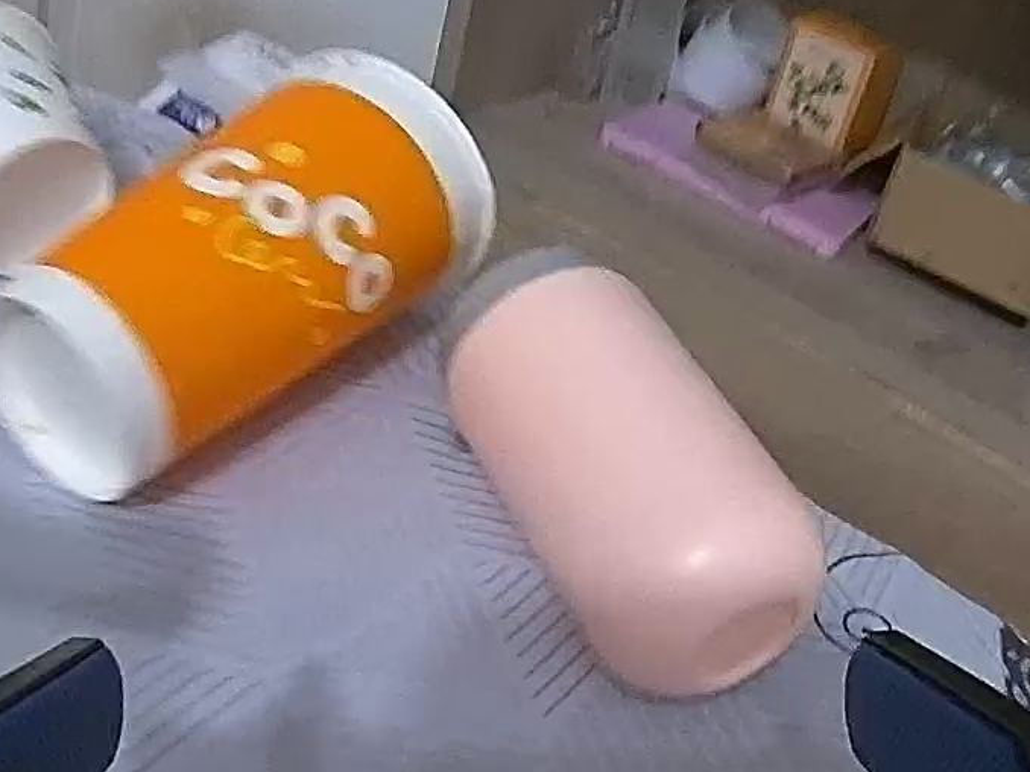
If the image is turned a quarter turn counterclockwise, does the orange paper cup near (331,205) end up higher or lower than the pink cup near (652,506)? lower
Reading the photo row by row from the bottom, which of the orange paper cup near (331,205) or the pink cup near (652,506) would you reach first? the pink cup
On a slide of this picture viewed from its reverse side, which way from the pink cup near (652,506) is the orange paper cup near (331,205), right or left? right
